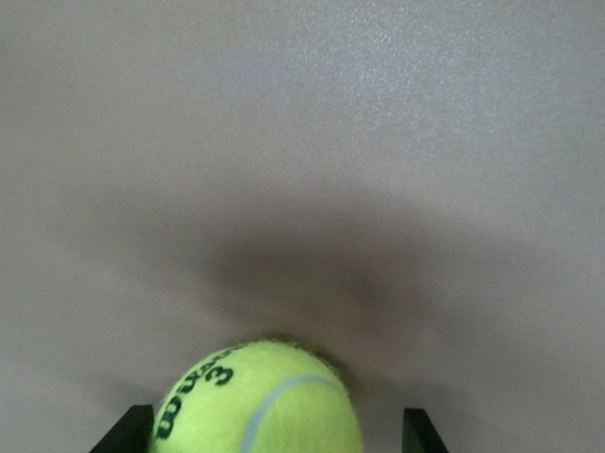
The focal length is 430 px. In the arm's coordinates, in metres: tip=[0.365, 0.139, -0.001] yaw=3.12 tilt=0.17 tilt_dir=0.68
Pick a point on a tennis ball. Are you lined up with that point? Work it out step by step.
Tennis ball: at (257, 443)
Where the gripper would land: (284, 410)
Offset right in the picture ≈ 0.002 m
Offset up in the picture ≈ 0.021 m (as if seen from straight overhead; perspective puts the point's pixel below the landing spot)
Picture right, in the arm's axes = (cos(yaw), sin(yaw)) = (cos(3.12), sin(3.12)) = (-1.000, 0.022)
Picture up, in the arm's axes = (-sin(yaw), cos(yaw)) = (-0.022, -1.000)
Move = offset right · picture right + offset up · picture up = 0.002 · (-1.000, 0.022) + 0.021 · (-0.022, -1.000) = (-0.002, -0.021) m
Goal = tip + move = (0.365, 0.139) + (-0.002, -0.021) = (0.363, 0.118) m
Length of the move = √((-0.002)² + (-0.021)²) = 0.021 m
Lined up (within 0.02 m)? 0.021 ≥ 0.02, so no
